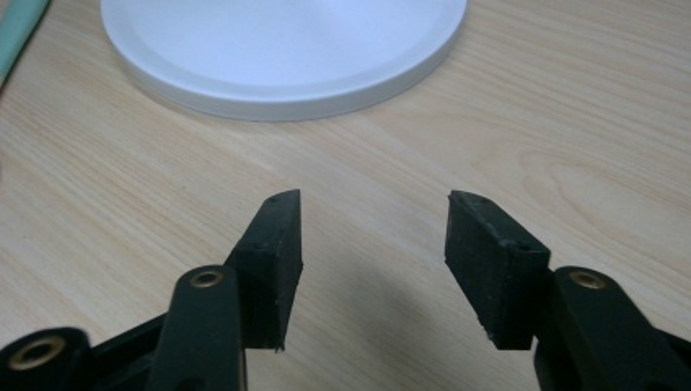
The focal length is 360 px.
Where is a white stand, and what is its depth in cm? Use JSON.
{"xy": [264, 61], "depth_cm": 17.3}
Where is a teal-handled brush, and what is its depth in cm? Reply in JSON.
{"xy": [25, 20], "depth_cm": 19.2}
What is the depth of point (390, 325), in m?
0.121
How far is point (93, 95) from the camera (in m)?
0.174
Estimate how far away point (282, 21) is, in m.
0.189
